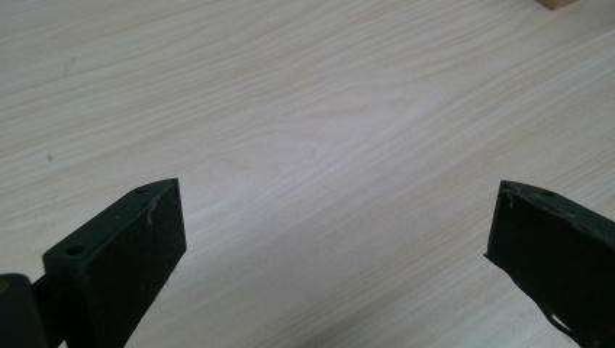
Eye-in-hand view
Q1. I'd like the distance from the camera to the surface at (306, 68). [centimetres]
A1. 21.3 centimetres

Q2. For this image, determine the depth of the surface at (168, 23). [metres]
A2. 0.241 metres

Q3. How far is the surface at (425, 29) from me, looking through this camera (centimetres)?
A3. 23.4 centimetres

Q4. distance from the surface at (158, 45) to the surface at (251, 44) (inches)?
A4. 2.7 inches

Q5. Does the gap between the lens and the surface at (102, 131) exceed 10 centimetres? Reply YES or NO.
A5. YES

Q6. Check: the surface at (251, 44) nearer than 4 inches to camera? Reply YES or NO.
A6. NO

